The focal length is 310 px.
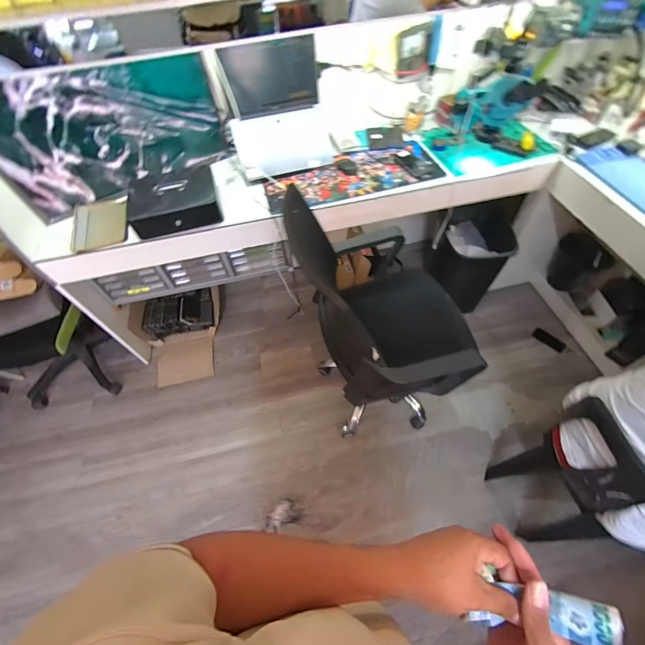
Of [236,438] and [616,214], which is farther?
[236,438]

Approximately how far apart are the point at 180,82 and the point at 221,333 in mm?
1192

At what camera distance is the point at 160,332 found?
1.677 metres

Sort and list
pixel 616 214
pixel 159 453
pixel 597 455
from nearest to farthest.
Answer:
pixel 597 455 → pixel 616 214 → pixel 159 453

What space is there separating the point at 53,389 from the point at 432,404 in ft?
5.942

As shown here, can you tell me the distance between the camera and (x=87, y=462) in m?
1.357

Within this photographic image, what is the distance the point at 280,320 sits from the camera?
168.0cm

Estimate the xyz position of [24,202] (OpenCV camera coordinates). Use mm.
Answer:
(-997, -401, 1040)

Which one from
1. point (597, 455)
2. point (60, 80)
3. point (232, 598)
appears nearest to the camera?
point (232, 598)

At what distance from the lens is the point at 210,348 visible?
169.0 centimetres

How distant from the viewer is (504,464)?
1.282 meters

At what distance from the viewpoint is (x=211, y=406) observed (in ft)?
5.006

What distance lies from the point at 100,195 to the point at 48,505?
1246mm

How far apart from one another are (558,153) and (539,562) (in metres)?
1.517

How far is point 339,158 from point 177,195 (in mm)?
679

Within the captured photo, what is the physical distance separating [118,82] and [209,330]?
1.088m

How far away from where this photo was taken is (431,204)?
4.005ft

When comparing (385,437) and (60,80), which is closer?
(60,80)

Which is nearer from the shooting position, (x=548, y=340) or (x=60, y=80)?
(x=60, y=80)

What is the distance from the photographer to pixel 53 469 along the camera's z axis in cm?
132.7

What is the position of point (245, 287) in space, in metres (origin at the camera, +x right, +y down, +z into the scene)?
(-0.480, -0.220, 1.943)

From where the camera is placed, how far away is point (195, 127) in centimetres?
117.5

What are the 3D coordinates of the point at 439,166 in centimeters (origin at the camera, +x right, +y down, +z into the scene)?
(44.1, -58.8, 117.5)
